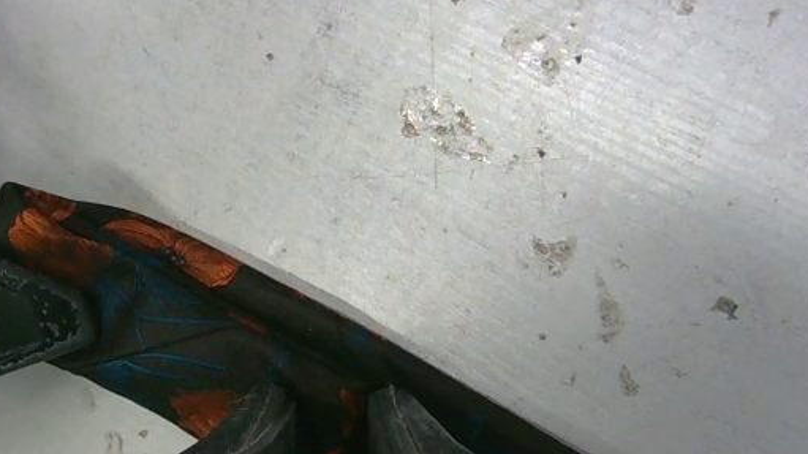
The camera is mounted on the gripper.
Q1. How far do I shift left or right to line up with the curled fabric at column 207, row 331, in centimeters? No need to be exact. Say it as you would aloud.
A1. Left: three centimetres.

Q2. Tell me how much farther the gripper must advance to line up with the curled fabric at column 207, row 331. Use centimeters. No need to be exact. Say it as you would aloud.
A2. Two centimetres.

